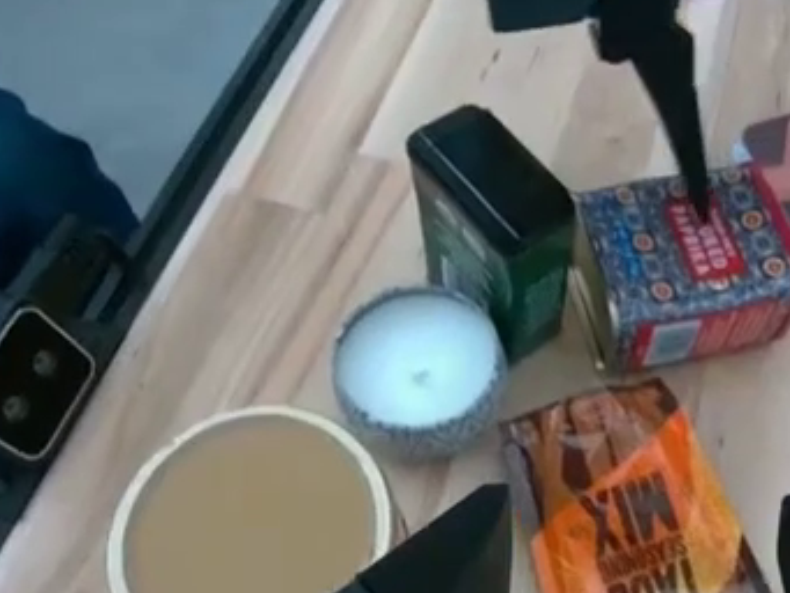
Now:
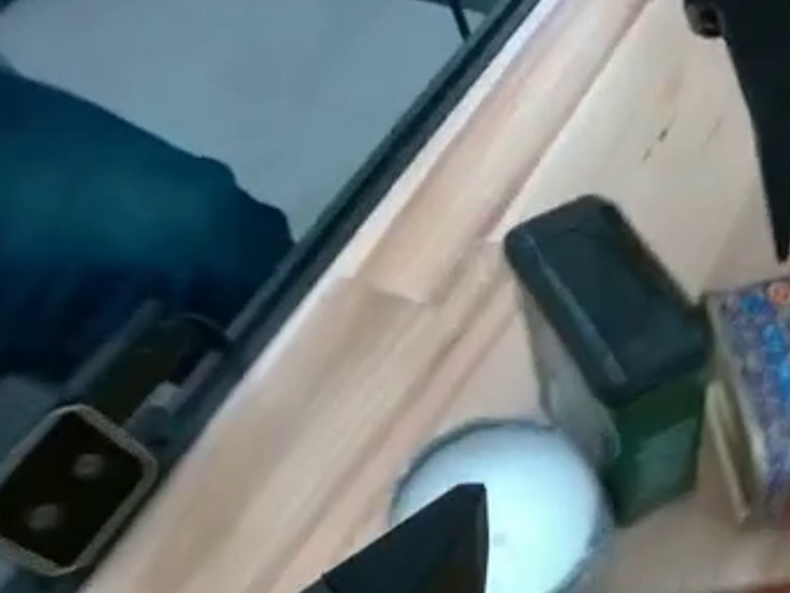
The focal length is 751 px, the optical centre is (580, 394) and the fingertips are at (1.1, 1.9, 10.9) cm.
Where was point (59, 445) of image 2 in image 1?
[19, 344]
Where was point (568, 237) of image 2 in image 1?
[458, 137]
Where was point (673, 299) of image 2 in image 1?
[545, 180]
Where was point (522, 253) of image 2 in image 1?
[423, 151]
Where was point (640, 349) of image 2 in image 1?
[523, 216]
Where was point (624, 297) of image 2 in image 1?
[506, 179]
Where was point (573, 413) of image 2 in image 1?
[466, 276]
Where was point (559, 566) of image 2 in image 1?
[475, 386]
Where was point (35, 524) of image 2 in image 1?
[8, 413]
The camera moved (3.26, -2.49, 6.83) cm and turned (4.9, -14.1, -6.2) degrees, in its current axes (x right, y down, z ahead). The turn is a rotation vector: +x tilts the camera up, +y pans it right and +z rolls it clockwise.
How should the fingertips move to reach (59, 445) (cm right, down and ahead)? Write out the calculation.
In image 1: (19, 344)
Lens distortion: small
Corrected for the turn = (19, 344) rotated by (-4.9, 14.1, 6.2) degrees = (272, 368)
Parallax in x = 272 - 59 = 213 px
Pixels from centre = 272 - 580 = -308 px
Depth = (focal length × move right - pixels from centre × move ahead) / parallax = (751 × 3.26 - (-308) × 6.83) / 213 = (2448.26 - (-2103.64)) / 213 = 4551.9 / 213 = 21.4 cm
Right of the camera ≈ -15.0 cm
Down from the camera ≈ 1.5 cm
Offset = (right, down, depth) - fingertips = (-15.0, 1.5, 21.4) - (1.1, 1.9, 10.9) = (-16.1, -0.4, 10.5) cm
Between the fingers? no
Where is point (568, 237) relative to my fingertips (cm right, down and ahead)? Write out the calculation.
In image 1: (458, 137)
Lens distortion: small
Corrected for the turn = (458, 137) rotated by (-4.9, 14.1, 6.2) degrees = (669, 207)
Parallax in x = 669 - 568 = 101 px
Pixels from centre = 669 - 580 = 89 px
Depth = (focal length × move right - pixels from centre × move ahead) / parallax = (751 × 3.26 - 89 × 6.83) / 101 = (2448.26 - 607.87) / 101 = 1840.39 / 101 = 18.2 cm
Right of the camera = (x - centre x) × depth / focal length = (568 - 580) × 18.2 / 751 = -0.3 cm
Down from the camera = (y - centre y) × depth / focal length = (237 - 394) × 18.2 / 751 = -3.8 cm
Offset = (right, down, depth) - fingertips = (-0.3, -3.8, 18.2) - (1.1, 1.9, 10.9) = (-1.4, -5.7, 7.3) cm
Between the fingers? no
